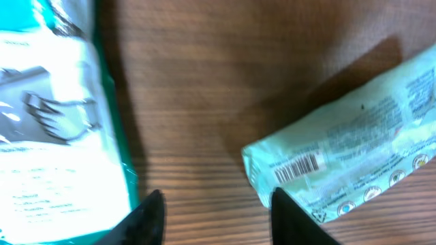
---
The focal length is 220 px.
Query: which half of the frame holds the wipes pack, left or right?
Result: left
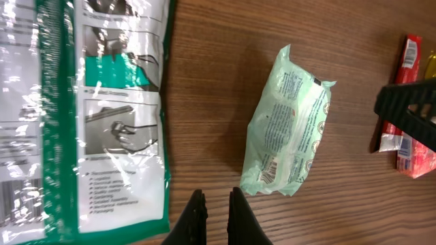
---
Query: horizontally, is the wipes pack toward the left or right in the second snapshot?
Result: right
